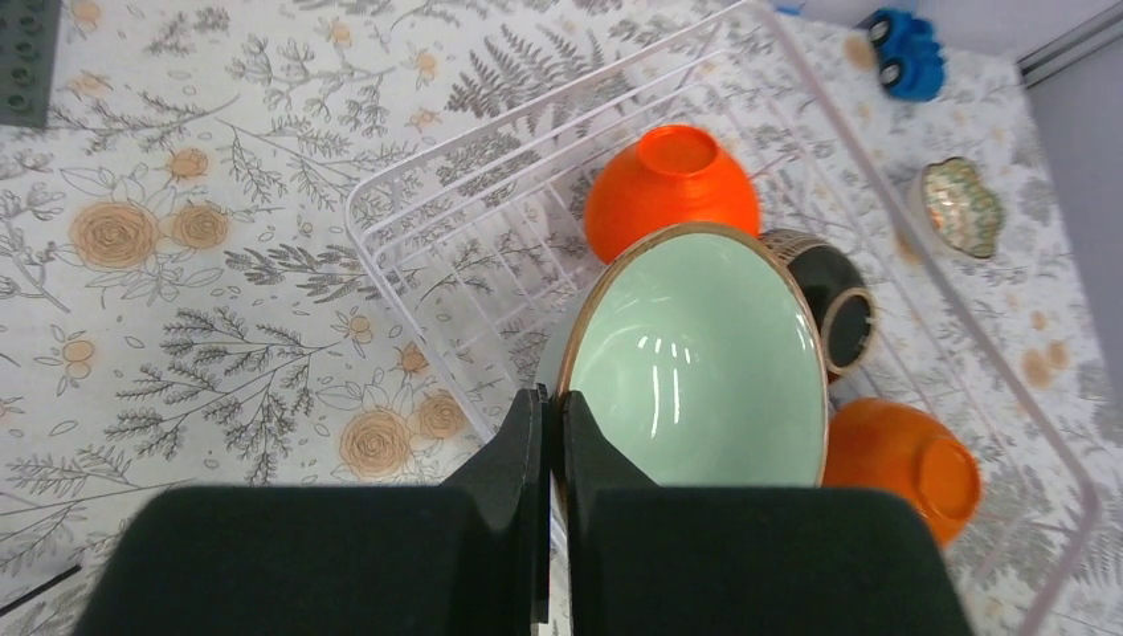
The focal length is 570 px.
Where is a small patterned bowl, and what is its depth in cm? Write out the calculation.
Position in the image: (952, 202)
Endpoints: (924, 170), (996, 239)
Span in pixels = sqrt((996 - 924)^2 + (239 - 170)^2) = 100 px
Actual span: about 9.3 cm
Depth = focal length * actual span / span in pixels = 570 * 9.3 / 100 = 53.0 cm
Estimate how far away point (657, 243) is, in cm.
16.4
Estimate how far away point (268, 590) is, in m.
0.031
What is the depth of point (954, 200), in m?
0.541
